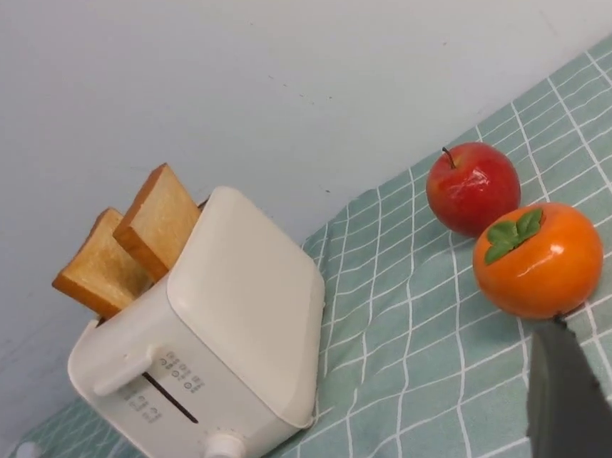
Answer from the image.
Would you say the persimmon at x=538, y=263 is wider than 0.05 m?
yep
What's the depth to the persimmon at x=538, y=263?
~0.397 m
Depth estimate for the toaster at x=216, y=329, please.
~0.468 m
